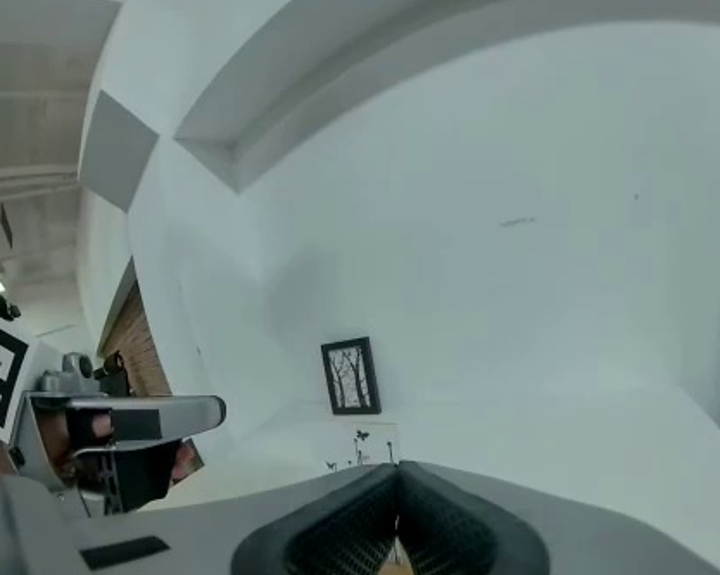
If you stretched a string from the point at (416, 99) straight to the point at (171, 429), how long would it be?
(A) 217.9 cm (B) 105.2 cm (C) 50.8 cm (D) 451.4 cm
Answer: (C) 50.8 cm
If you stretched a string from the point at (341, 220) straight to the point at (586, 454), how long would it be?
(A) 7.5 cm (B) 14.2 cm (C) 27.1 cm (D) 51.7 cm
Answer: (D) 51.7 cm
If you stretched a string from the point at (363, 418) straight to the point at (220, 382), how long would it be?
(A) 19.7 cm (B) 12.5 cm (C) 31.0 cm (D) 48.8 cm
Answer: (C) 31.0 cm
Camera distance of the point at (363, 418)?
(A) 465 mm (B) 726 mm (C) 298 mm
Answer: (A) 465 mm
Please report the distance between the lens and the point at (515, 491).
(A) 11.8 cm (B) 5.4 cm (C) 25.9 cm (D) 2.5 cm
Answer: (B) 5.4 cm
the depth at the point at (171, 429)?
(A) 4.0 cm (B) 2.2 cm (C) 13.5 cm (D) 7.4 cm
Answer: (C) 13.5 cm
